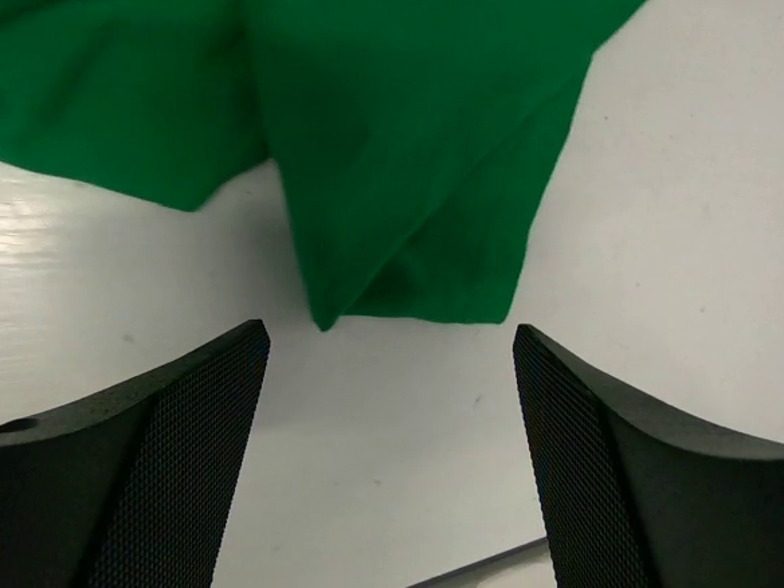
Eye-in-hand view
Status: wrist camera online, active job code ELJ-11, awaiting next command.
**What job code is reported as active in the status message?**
ELJ-11

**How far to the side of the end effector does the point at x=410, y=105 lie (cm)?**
right: 0.6

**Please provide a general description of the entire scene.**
The photo looks down on a pale, slightly marked surface with green fabric lying in folds across the upper part of the view. Two dark, textured gripper fingers extend into the frame from the lower left and lower right. A thin dark line or edge is partly visible near the bottom.

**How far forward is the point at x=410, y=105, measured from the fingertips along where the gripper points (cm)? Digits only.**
7.2

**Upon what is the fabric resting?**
The fabric is resting on a pale, whitish surface.

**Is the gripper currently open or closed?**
The gripper is open.

